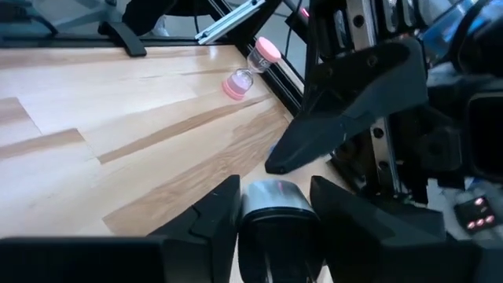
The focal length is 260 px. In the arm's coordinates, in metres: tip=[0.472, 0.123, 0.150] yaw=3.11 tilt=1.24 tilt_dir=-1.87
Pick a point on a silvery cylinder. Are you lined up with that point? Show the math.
Silvery cylinder: pixel (272, 200)
Where the gripper would land, going straight down: (276, 185)
Error right in the picture ≈ -0.010 m
Error up in the picture ≈ -0.016 m
Picture right, in the arm's axes = (cos(yaw), sin(yaw)) = (cos(3.11), sin(3.11)) = (-1.000, 0.032)
Picture up, in the arm's axes = (-sin(yaw), cos(yaw)) = (-0.032, -1.000)
Move = error right × picture right + error up × picture up = -0.010 × (-1.000, 0.032) + (-0.016) × (-0.032, -1.000) = (0.011, 0.016) m
Goal = tip + move = (0.472, 0.123) + (0.011, 0.016) = (0.483, 0.139) m
Length of the move = √(0.011² + 0.016²) = 0.019 m
Lined up (within 0.02 m)? 0.019 < 0.02, so yes
